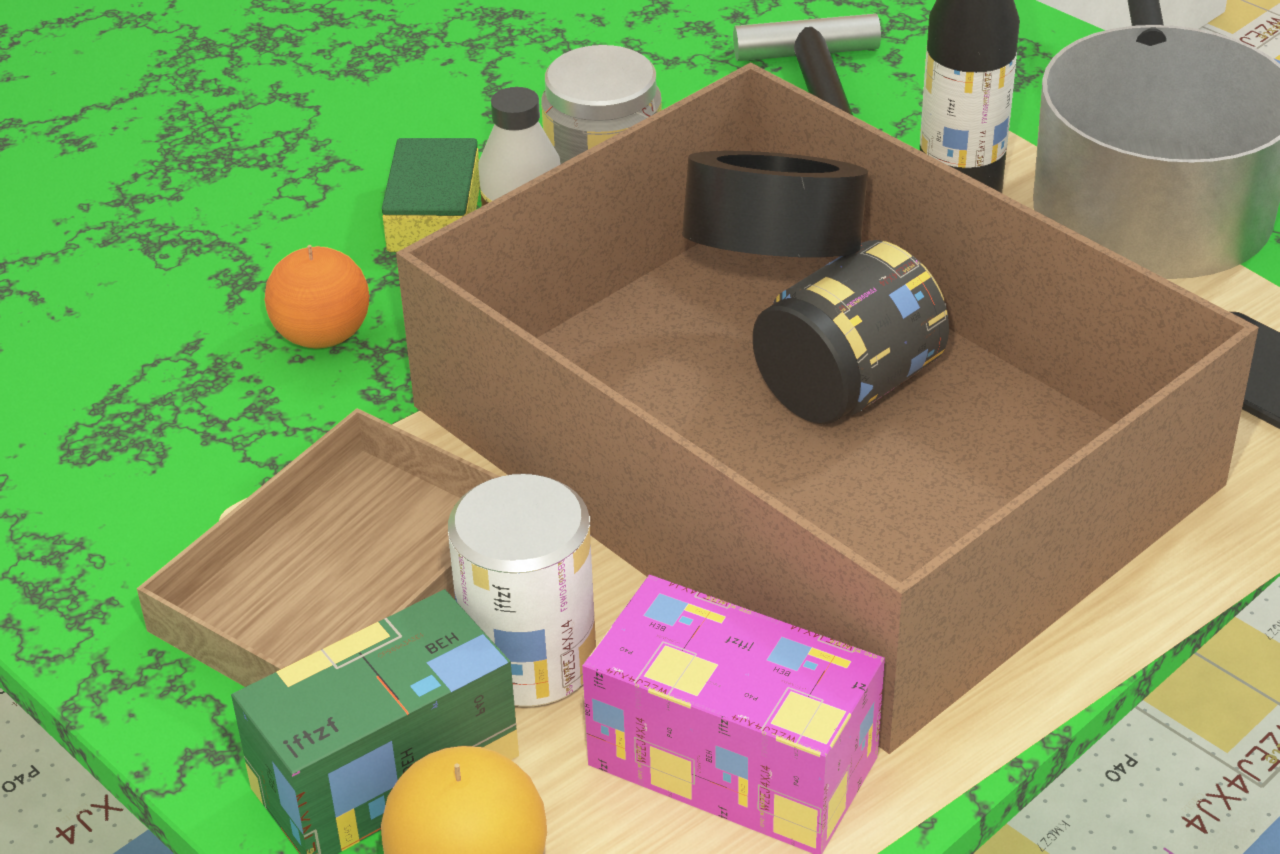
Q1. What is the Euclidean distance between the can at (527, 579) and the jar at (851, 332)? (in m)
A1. 0.29

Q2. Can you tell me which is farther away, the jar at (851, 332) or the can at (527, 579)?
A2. jar

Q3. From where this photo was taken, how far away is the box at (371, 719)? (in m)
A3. 1.09

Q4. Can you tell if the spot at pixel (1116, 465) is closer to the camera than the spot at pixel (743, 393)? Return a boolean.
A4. True

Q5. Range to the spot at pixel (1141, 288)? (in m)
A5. 1.28

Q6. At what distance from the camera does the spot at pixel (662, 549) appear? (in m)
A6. 1.24

